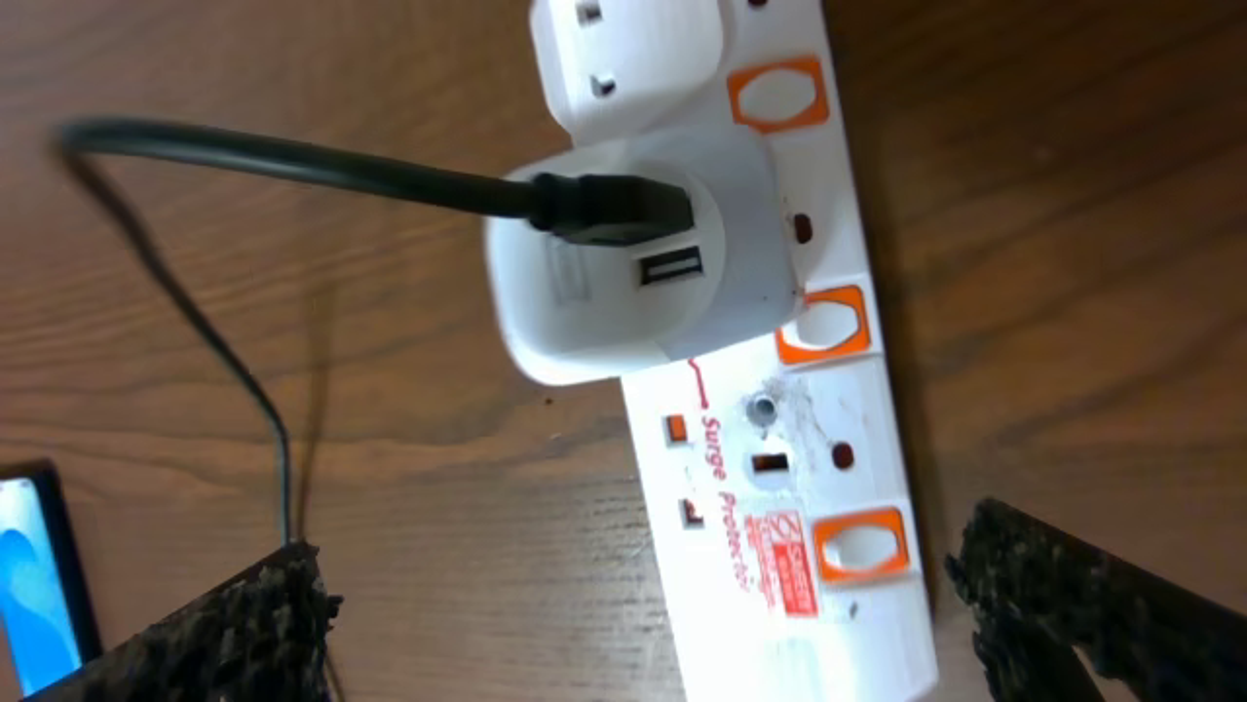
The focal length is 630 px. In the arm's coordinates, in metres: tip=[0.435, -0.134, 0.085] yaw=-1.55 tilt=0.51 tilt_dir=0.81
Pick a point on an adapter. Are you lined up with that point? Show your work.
Adapter: at (608, 311)
Spot straight below the gripper: (720, 466)
Error right in the picture ~ -0.016 m
Error up in the picture ~ 0.039 m
Picture right, in the arm's axes = (cos(yaw), sin(yaw)) = (cos(-1.55), sin(-1.55)) = (0.021, -1.000)
Picture up, in the arm's axes = (-sin(yaw), cos(yaw)) = (1.000, 0.021)
Move = error right * picture right + error up * picture up = -0.016 * (0.021, -1.000) + 0.039 * (1.000, 0.021) = (0.039, 0.017) m
Target = tip + move = (0.435, -0.134) + (0.039, 0.017) = (0.474, -0.117) m
Distance to move = sqrt(0.039**2 + 0.017**2) = 0.043 m
Lined up (within 0.02 m)? 0.043 >= 0.02, so no
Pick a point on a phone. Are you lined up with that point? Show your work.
Phone: at (45, 605)
Spot straight below the gripper: (720, 466)
Error right in the picture ~ -0.361 m
Error up in the picture ~ -0.122 m
Picture right, in the arm's axes = (cos(yaw), sin(yaw)) = (cos(-1.55), sin(-1.55)) = (0.021, -1.000)
Picture up, in the arm's axes = (-sin(yaw), cos(yaw)) = (1.000, 0.021)
Move = error right * picture right + error up * picture up = -0.361 * (0.021, -1.000) + (-0.122) * (1.000, 0.021) = (-0.130, 0.358) m
Target = tip + move = (0.435, -0.134) + (-0.130, 0.358) = (0.305, 0.224) m
Distance to move = sqrt((-0.130)**2 + 0.358**2) = 0.381 m
Lined up (within 0.02 m)? 0.381 >= 0.02, so no
